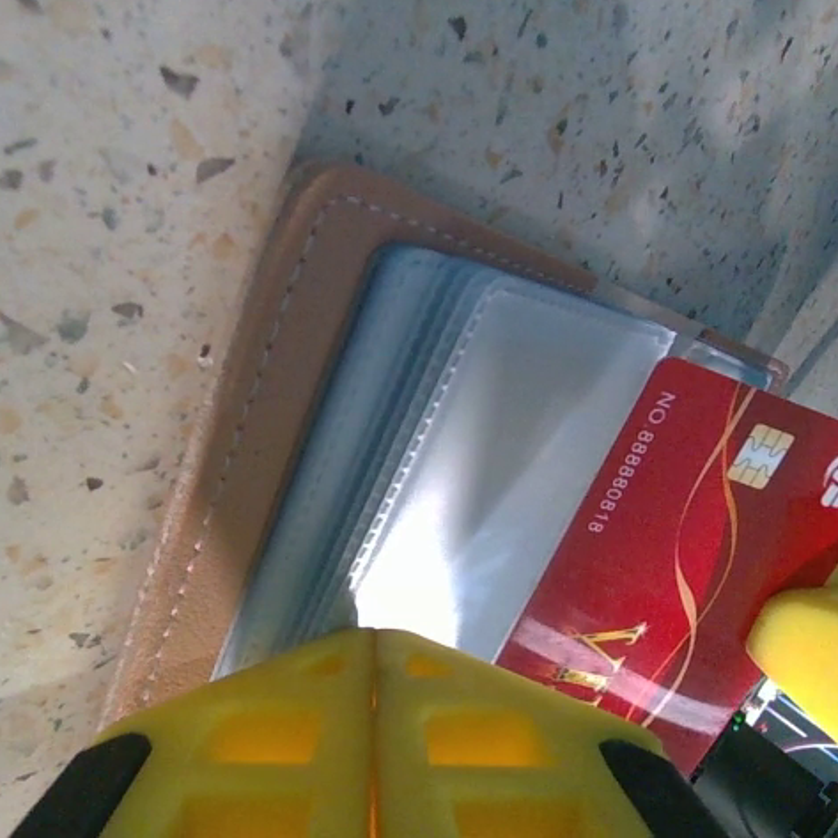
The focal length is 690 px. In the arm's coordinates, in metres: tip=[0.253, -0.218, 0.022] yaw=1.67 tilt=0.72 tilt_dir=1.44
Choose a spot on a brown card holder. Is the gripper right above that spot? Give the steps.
Brown card holder: at (341, 209)
Going straight down, the gripper lands at: (312, 602)
Error right in the picture ≈ 0.006 m
Error up in the picture ≈ 0.059 m
Picture right, in the arm's axes = (cos(yaw), sin(yaw)) = (cos(1.67), sin(1.67)) = (-0.099, 0.995)
Picture up, in the arm's axes = (-sin(yaw), cos(yaw)) = (-0.995, -0.099)
Move = error right × picture right + error up × picture up = 0.006 × (-0.099, 0.995) + 0.059 × (-0.995, -0.099) = (-0.059, 0.000) m
Goal = tip + move = (0.253, -0.218) + (-0.059, 0.000) = (0.194, -0.218) m
Distance to move = √((-0.059)² + 0.000²) = 0.059 m
Lined up (within 0.02 m)? 0.059 ≥ 0.02, so no
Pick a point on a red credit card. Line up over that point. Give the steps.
Red credit card: at (730, 496)
Going straight down, the gripper lands at: (312, 602)
Error right in the picture ≈ 0.064 m
Error up in the picture ≈ 0.005 m
Picture right, in the arm's axes = (cos(yaw), sin(yaw)) = (cos(1.67), sin(1.67)) = (-0.099, 0.995)
Picture up, in the arm's axes = (-sin(yaw), cos(yaw)) = (-0.995, -0.099)
Move = error right × picture right + error up × picture up = 0.064 × (-0.099, 0.995) + 0.005 × (-0.995, -0.099) = (-0.011, 0.063) m
Goal = tip + move = (0.253, -0.218) + (-0.011, 0.063) = (0.242, -0.155) m
Distance to move = √((-0.011)² + 0.063²) = 0.064 m
Lined up before moving (within 0.02 m)? 0.064 ≥ 0.02, so no
